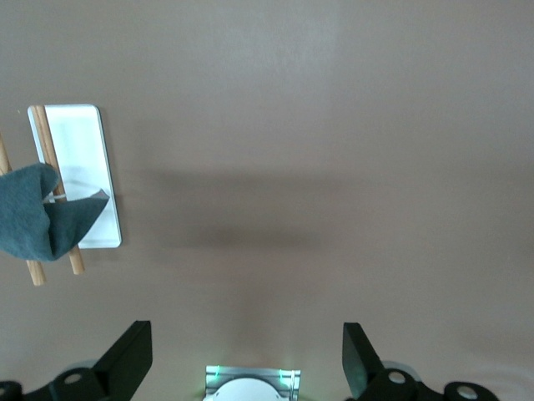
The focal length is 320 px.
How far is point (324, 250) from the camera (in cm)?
57.9
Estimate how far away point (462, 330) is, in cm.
63.6
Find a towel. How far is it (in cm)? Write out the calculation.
Pixel: (46, 221)
Edge pixels: (54, 169), (54, 260)
Size in pixels = 260 - 169 = 91 px
Actual size ≈ 11.7 cm
Depth = focal length · actual size / size in pixels = 320 · 11.7 / 91 = 41.1 cm
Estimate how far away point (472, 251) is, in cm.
58.3
